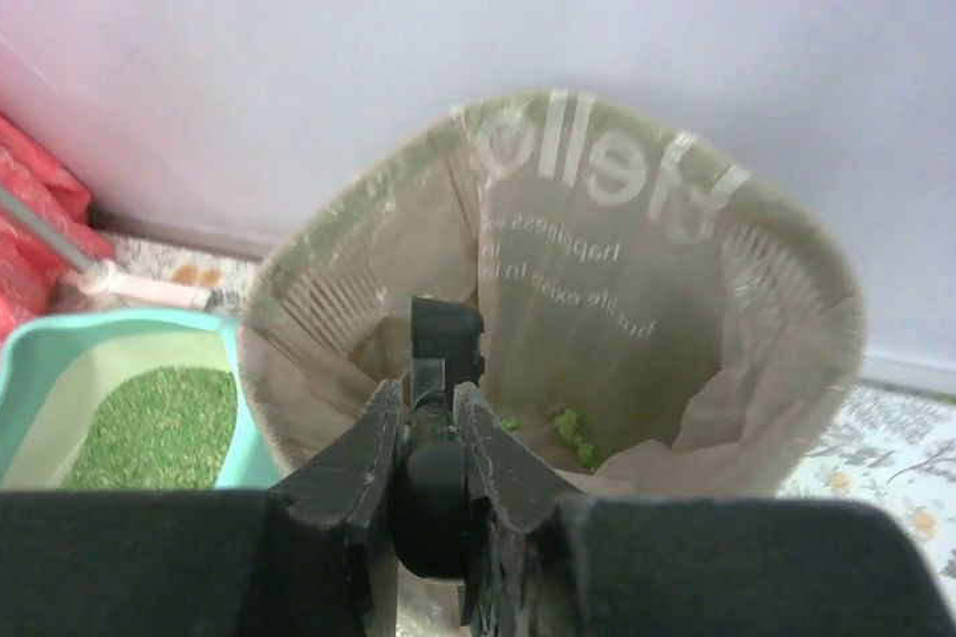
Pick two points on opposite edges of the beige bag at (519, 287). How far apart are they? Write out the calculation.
True span ≈ 27.3 cm
Endpoints: (260, 267), (860, 314)
Span in the image = sqrt((860 - 260)^2 + (314 - 267)^2) = 602 px
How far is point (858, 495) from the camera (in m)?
0.454
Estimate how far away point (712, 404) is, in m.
0.297
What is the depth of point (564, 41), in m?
0.355
